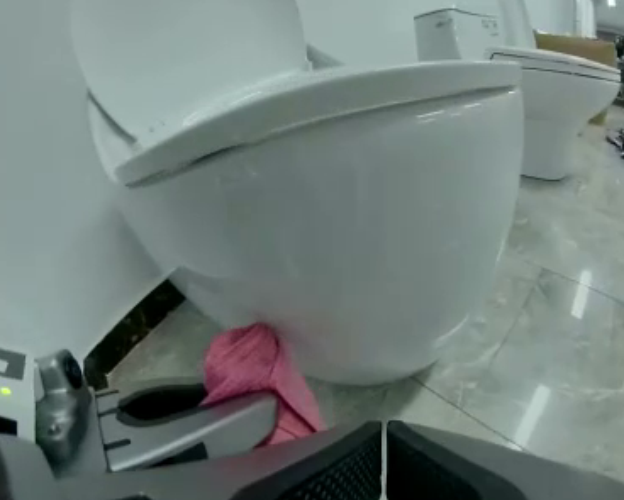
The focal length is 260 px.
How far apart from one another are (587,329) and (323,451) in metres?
0.544

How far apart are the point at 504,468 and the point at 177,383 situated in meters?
0.196

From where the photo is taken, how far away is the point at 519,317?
363 millimetres

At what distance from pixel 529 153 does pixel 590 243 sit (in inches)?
15.75

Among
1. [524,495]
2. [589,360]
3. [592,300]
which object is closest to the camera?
[524,495]

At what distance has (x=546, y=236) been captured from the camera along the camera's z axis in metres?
0.485

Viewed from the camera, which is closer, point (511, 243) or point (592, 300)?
point (592, 300)

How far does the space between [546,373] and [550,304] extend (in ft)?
0.522

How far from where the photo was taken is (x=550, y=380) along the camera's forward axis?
257 millimetres

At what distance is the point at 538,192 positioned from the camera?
2.069 ft

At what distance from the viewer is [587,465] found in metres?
0.138

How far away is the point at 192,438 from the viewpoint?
9.9 centimetres

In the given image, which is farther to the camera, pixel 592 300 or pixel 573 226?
pixel 573 226

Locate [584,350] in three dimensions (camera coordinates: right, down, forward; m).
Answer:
(0.465, 0.156, 0.258)

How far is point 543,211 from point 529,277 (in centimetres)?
30.2

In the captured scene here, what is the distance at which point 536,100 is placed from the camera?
564 mm

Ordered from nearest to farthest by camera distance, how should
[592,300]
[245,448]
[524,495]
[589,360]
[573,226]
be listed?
[524,495] → [245,448] → [589,360] → [592,300] → [573,226]

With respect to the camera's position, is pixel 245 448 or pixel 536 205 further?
pixel 536 205

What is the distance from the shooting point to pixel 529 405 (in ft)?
0.808

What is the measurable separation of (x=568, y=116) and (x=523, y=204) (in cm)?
34.4

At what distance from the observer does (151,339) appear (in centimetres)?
72.4

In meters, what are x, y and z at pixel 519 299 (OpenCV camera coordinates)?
(0.407, 0.084, 0.392)

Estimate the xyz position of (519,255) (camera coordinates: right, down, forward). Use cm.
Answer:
(47.5, -0.9, 47.3)
